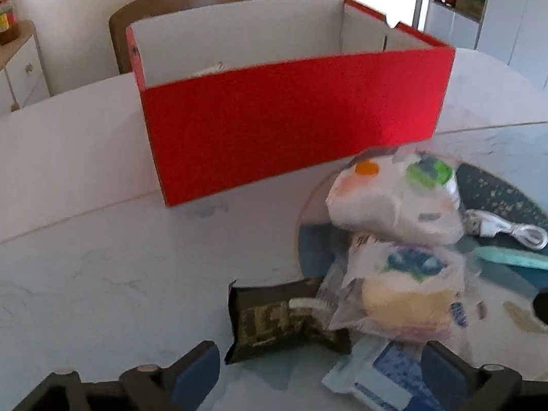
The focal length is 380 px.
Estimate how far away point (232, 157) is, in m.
0.286
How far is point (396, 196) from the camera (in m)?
0.219
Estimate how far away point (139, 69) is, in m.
0.241
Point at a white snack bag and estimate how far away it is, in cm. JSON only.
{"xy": [402, 197], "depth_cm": 22.0}
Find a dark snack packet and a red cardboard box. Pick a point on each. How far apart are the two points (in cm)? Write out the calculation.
Dark snack packet: pixel (269, 317), depth ~ 20.3 cm
Red cardboard box: pixel (318, 82), depth ~ 26.8 cm
Offset in the image plane ~ 16.6 cm
Depth offset = 26.8 - 20.3 = 6.5 cm
Total distance = sqrt(offset in the image plane**2 + depth offset**2) = sqrt(16.6**2 + 6.5**2) = 17.8 cm
